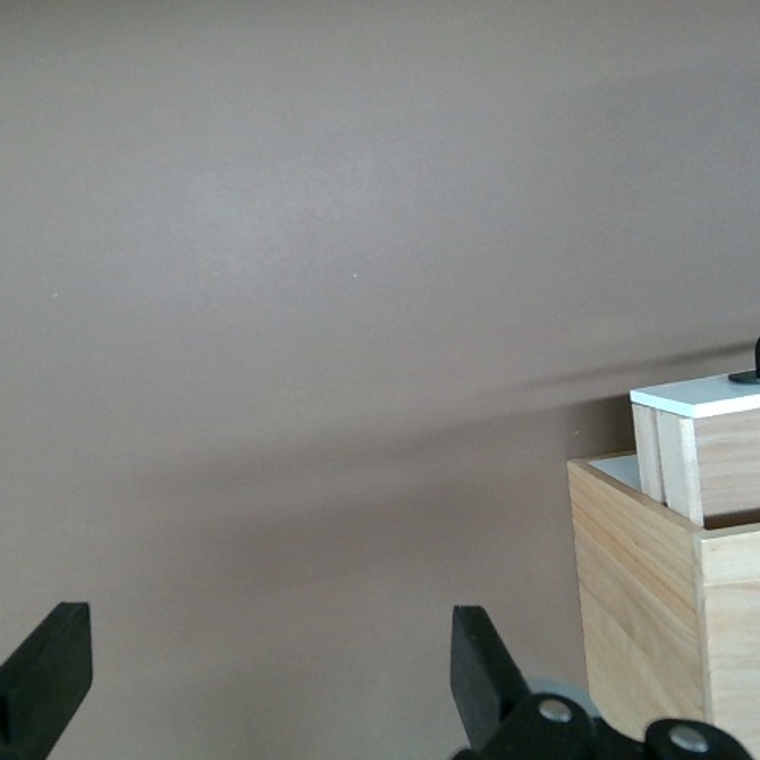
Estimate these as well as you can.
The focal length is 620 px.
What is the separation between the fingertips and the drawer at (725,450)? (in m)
0.424
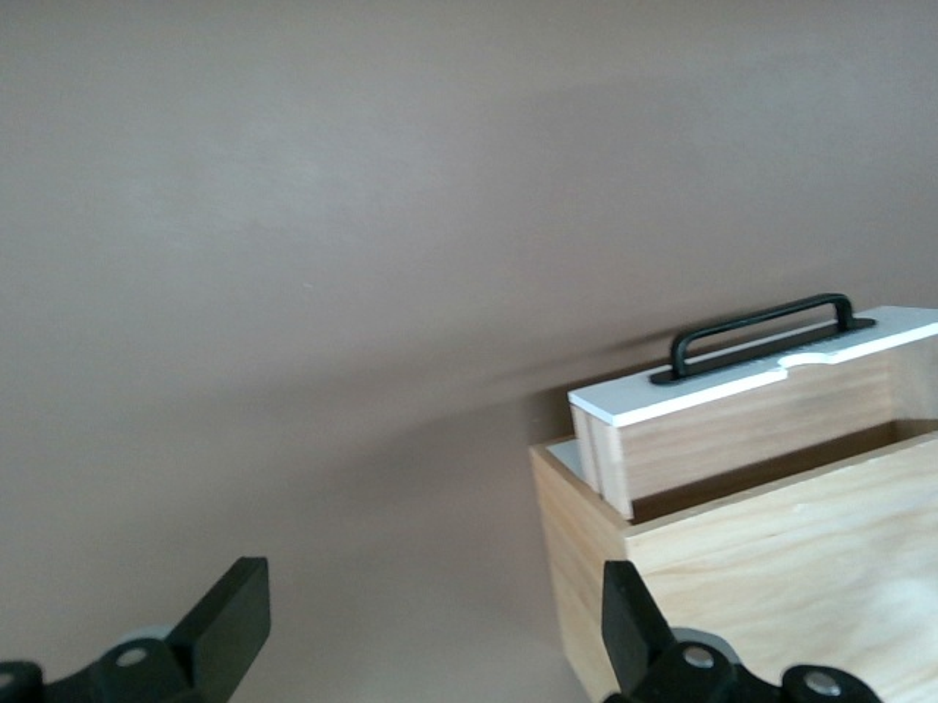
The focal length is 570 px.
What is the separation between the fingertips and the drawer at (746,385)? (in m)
0.323
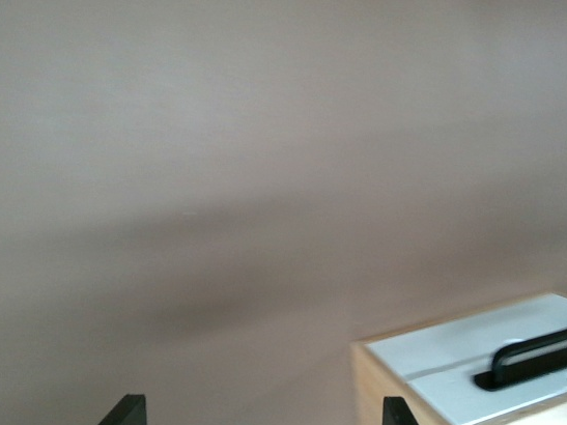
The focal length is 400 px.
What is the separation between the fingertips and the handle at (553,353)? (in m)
0.399
